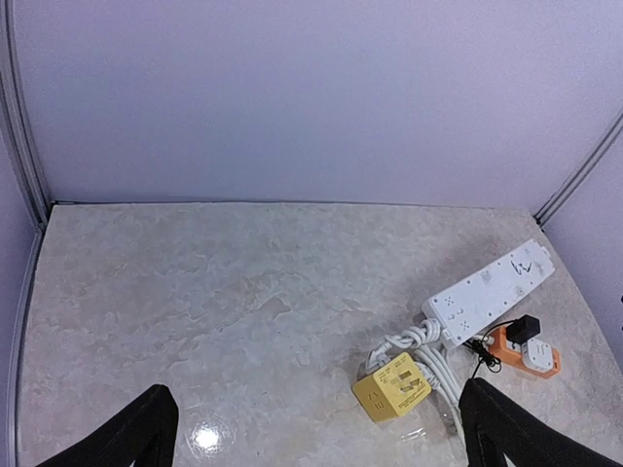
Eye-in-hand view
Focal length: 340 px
Q1. How far away from the viewer does the spot at <402, 51> sit? Report lengths in centimeters. Digits only.
A1. 40.7

Q2. How far away from the viewer does the spot at <286, 193> sit? Report lengths in centimeters. Digits only.
A2. 56.7

Q3. How far away from the viewer does the spot at <421, 441> sit? Report lengths in centimeters. Digits only.
A3. 37.0

Q4. How far away from the viewer does the spot at <592, 183> sit? Report lengths in centimeters. Digits only.
A4. 72.4

Q5. How far away from the viewer does the spot at <341, 190> sit? Report lengths in centimeters. Digits only.
A5. 59.5

Q6. How far away from the viewer does the spot at <444, 295> sit? Report lengths in centimeters. Digits only.
A6. 46.3

